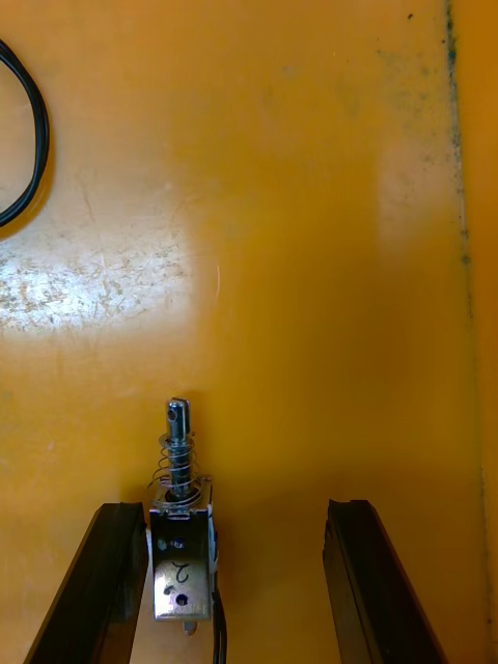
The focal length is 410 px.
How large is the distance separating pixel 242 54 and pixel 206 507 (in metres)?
0.108

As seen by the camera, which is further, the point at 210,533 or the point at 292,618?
the point at 292,618

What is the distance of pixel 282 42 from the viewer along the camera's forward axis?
96 millimetres

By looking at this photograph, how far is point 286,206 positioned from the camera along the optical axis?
0.101 meters

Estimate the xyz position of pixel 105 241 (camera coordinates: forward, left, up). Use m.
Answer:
(0.101, 0.033, 0.020)

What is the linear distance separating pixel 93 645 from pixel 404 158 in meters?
0.119

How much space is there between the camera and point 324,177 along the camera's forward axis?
0.100 metres

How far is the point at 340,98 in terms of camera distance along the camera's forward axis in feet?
0.321

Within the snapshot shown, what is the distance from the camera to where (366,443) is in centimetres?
11.0

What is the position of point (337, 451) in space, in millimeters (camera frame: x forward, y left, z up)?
(110, -27, -35)

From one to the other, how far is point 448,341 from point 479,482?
42mm

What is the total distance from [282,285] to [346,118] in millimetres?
43

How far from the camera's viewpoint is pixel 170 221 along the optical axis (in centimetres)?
10.1

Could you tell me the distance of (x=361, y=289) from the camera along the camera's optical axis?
0.342 feet

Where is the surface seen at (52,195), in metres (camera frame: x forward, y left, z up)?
(0.099, 0.046, 0.031)

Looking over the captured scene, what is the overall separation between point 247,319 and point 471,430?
0.068 m

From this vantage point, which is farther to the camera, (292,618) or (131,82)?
(292,618)

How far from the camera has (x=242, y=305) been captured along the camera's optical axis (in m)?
0.104

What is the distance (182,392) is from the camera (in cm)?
10.6

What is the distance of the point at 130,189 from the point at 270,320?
0.047 metres
